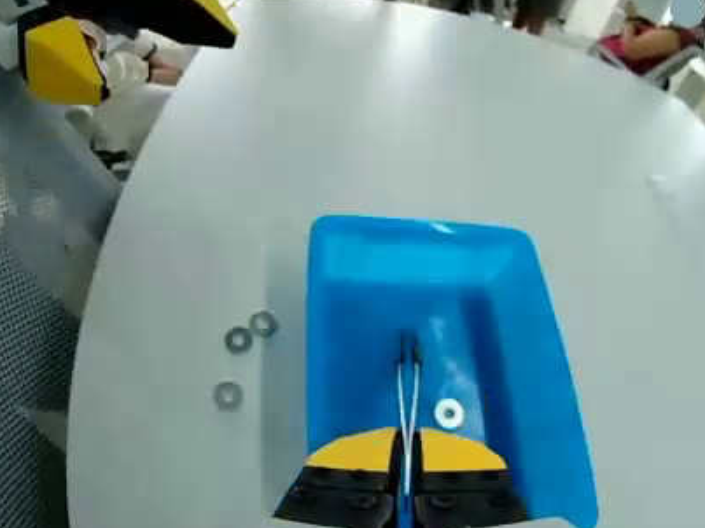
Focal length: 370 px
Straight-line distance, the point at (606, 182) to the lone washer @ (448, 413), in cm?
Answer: Straight line: 31.7 centimeters.
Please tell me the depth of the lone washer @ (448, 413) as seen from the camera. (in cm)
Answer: The depth is 18.5 centimeters.
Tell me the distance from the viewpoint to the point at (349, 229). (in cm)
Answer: Maybe 19.1 centimeters.
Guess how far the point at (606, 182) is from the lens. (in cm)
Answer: 32.8 centimeters or so.
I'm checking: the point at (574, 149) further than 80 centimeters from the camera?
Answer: no
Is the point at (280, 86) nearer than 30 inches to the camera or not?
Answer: yes
